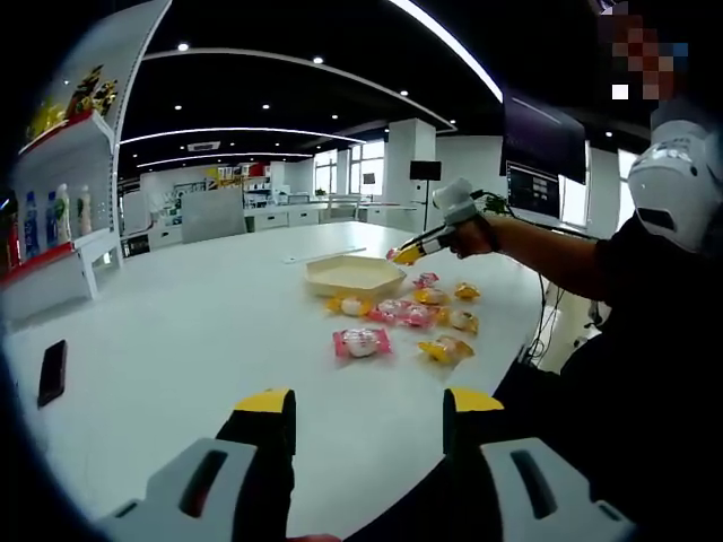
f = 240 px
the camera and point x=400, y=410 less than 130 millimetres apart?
No
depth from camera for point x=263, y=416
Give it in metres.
0.077 metres
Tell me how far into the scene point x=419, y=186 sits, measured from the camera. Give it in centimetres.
420.5 centimetres
